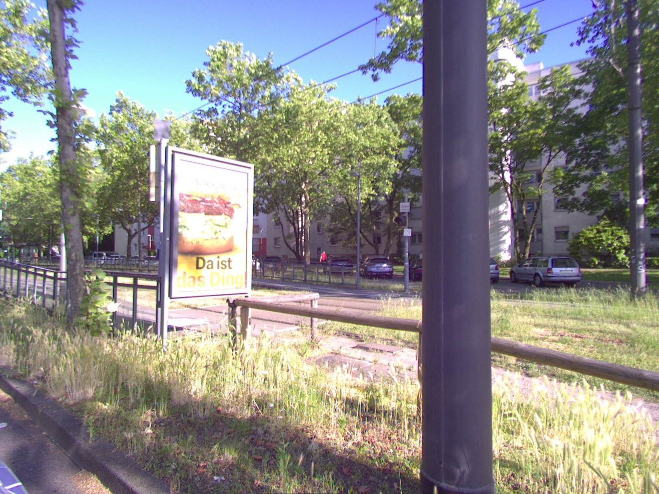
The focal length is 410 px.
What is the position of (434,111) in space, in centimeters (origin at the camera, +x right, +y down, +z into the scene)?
(53, -67, 212)

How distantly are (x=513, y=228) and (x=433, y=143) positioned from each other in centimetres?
4142

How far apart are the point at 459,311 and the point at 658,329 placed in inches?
163

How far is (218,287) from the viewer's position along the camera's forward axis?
575 centimetres

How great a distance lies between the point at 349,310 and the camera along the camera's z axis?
10.3 metres

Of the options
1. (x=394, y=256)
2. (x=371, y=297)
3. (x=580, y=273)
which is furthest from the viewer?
(x=394, y=256)

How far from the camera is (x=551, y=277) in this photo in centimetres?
1963

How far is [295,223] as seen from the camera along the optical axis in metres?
51.1

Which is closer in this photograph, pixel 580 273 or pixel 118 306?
pixel 118 306

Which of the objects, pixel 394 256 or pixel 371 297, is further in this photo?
pixel 394 256

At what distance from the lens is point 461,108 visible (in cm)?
197

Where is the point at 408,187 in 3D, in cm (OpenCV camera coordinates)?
(736, -540, 3893)

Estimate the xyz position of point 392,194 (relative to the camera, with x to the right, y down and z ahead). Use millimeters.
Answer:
(5705, -4641, 37813)

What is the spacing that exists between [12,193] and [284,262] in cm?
4455

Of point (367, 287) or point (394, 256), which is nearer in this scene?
point (367, 287)

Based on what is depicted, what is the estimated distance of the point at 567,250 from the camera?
38919 mm

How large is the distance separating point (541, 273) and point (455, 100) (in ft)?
67.2

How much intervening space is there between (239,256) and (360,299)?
7.71 metres

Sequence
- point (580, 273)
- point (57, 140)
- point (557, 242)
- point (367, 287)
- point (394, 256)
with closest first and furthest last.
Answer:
point (57, 140), point (367, 287), point (580, 273), point (557, 242), point (394, 256)

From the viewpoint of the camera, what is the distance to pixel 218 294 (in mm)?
5756

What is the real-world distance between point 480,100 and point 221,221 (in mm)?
4515

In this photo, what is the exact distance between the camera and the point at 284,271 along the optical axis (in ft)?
63.6

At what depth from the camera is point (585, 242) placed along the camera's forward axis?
1329 inches
